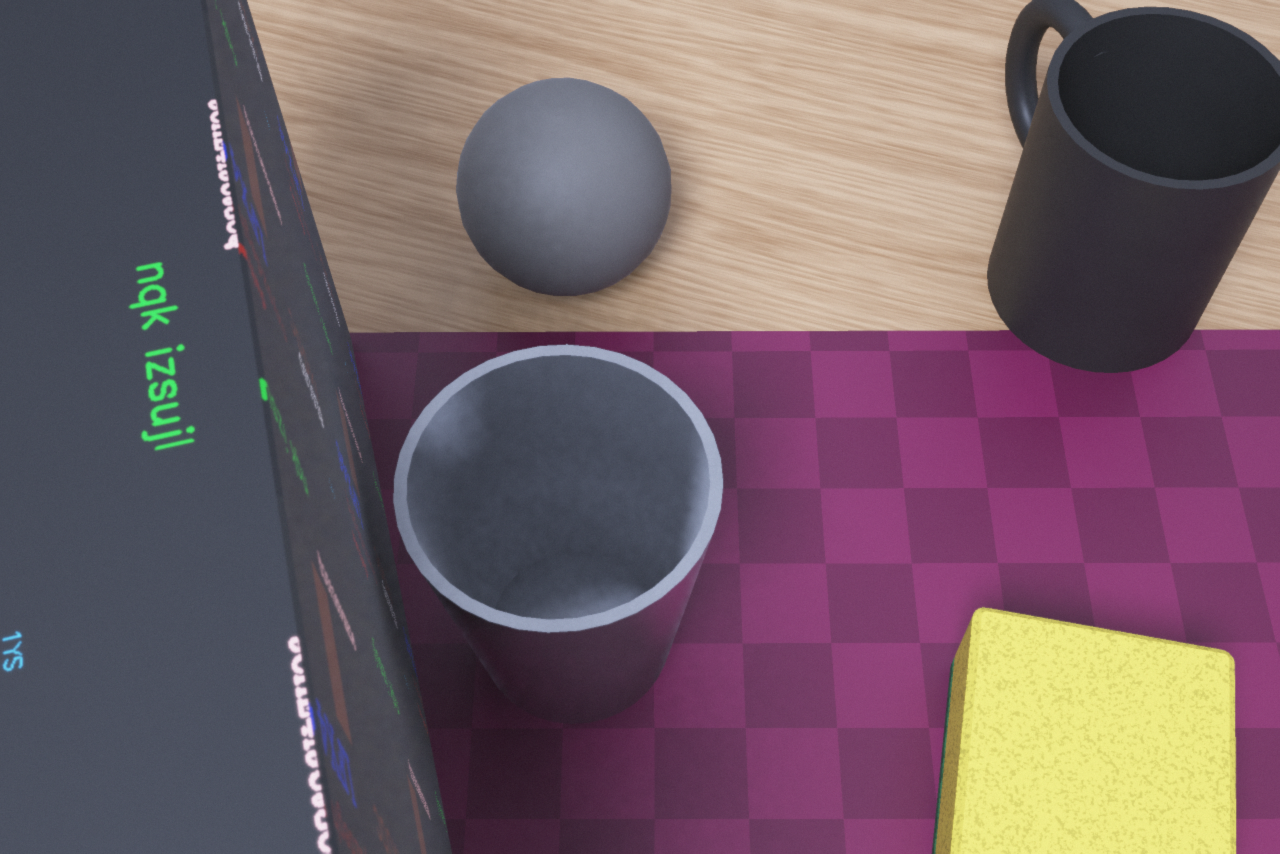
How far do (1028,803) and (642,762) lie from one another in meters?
0.101

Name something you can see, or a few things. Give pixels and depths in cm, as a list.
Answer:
- cup [562, 521]: 40.9 cm
- ball [564, 187]: 42.3 cm

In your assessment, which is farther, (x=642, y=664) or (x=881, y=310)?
(x=881, y=310)

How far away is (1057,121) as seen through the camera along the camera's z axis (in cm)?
39.7

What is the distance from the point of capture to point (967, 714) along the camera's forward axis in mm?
361

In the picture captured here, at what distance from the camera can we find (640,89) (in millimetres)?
524

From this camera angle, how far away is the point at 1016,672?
36.6 centimetres

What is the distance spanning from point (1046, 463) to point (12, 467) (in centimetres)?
31.7

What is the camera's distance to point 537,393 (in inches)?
14.41

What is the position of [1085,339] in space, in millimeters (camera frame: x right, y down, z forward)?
(135, -26, 444)

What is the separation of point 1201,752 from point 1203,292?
14.4 cm

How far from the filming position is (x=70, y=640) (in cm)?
18.6

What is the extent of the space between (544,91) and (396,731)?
0.215 metres

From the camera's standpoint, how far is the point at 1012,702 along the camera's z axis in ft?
1.186

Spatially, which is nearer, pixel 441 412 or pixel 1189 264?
pixel 441 412

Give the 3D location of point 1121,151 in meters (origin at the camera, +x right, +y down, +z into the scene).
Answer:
(0.152, -0.087, 0.464)

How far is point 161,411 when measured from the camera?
204mm
